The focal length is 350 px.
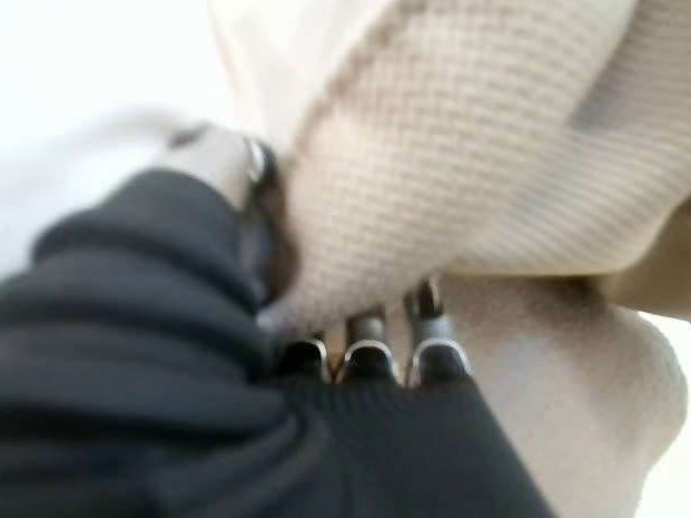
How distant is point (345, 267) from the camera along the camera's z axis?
0.299ft

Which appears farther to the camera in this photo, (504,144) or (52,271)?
(504,144)

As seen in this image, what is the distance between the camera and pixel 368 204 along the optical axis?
0.282 feet

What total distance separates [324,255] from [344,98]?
40mm

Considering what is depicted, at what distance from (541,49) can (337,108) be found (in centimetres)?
4.6

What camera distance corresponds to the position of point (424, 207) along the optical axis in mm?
84

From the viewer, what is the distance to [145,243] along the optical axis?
6.1 centimetres

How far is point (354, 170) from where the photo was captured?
86 mm

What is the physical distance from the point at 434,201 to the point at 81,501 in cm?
8.0

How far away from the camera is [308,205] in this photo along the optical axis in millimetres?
93

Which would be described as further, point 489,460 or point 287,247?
point 287,247

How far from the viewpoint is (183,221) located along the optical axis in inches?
2.63

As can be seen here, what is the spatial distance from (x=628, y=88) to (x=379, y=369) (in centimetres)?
10.0

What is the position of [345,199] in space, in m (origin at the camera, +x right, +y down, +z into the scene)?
(0.000, -0.015, 0.088)

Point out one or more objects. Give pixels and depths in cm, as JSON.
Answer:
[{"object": "beige cloth", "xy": [472, 148], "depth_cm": 8.1}]

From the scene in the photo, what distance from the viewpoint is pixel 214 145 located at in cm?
8.5

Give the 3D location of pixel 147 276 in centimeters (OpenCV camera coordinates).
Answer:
(-3.5, 0.3, 6.0)
